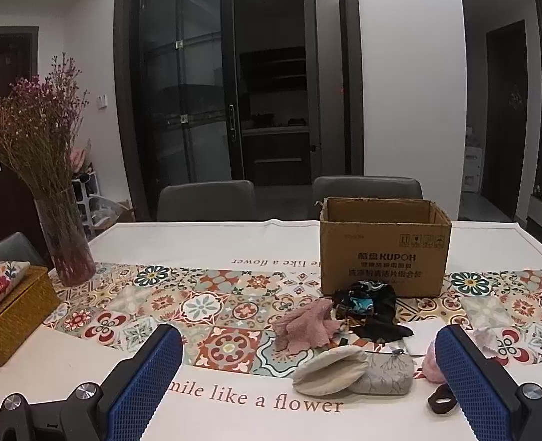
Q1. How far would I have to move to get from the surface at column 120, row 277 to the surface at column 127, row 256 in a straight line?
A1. 0.12 m

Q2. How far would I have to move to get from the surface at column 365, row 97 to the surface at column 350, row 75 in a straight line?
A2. 0.14 m

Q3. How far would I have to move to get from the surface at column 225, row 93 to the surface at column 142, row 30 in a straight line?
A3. 0.83 m

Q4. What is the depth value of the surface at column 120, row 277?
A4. 0.71 m

